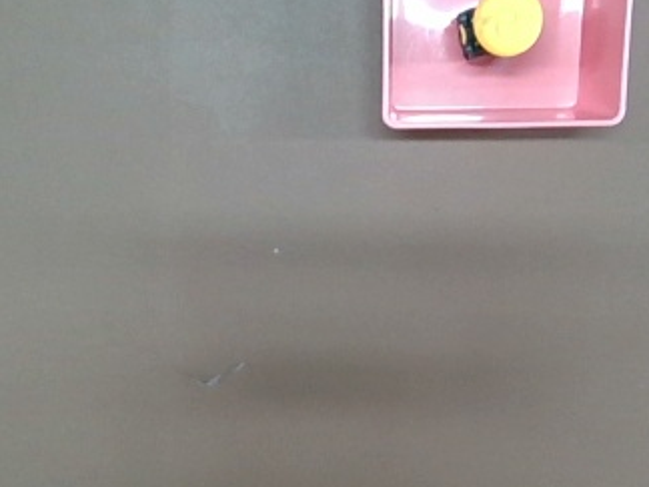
Depth estimate for pixel x=109, y=267, please.
~55.7 centimetres
For this image, determine the depth of pixel x=263, y=259.
~55.5 centimetres
Pixel x=347, y=369 closer than 30 centimetres to the lens?
Nope
From where this photo was taken, how far away is pixel x=109, y=93?
~53.7 centimetres
Estimate depth: pixel x=495, y=139.
~53.9 centimetres
depth of pixel x=121, y=379
~57.2 centimetres
